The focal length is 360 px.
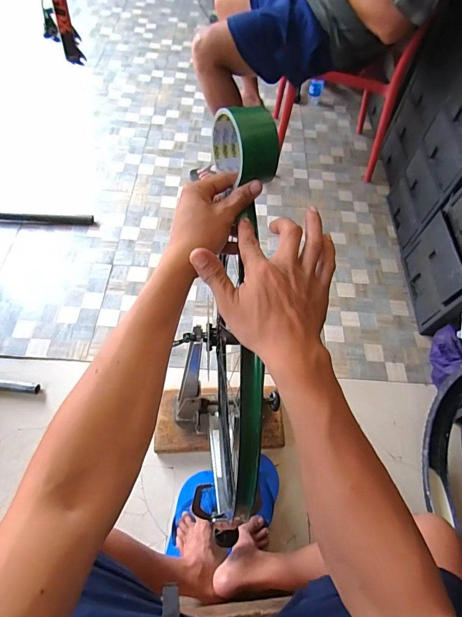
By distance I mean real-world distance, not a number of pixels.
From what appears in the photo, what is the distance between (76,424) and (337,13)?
1.513m

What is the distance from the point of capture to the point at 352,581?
29.5 centimetres

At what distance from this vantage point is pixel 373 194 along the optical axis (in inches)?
67.66

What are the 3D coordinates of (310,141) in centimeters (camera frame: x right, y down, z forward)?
(41.4, -87.0, 189.3)

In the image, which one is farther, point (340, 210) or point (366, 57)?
point (340, 210)

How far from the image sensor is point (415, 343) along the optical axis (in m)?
1.316

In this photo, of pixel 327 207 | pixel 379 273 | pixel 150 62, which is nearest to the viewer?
pixel 379 273

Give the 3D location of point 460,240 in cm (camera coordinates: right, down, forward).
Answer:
(74.3, -21.8, 117.4)

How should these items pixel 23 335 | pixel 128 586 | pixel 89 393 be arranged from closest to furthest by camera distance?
pixel 89 393 < pixel 128 586 < pixel 23 335

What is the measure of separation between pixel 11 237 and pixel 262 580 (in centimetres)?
142.4

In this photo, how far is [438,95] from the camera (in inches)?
52.49

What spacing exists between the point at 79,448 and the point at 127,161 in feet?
5.516

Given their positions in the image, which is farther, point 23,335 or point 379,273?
point 379,273

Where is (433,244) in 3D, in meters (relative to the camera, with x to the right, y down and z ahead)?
(0.707, -0.222, 1.271)

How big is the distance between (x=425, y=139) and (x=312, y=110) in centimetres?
82.8

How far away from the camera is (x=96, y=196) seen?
64.50 inches

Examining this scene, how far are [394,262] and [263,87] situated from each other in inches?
51.56

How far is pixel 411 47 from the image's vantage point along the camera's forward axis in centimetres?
128.8

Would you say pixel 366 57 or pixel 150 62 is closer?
pixel 366 57

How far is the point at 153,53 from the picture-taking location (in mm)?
2265

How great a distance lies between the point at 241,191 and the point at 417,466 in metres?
1.042

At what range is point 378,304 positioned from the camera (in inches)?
54.15

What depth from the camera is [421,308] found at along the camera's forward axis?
1.371 meters
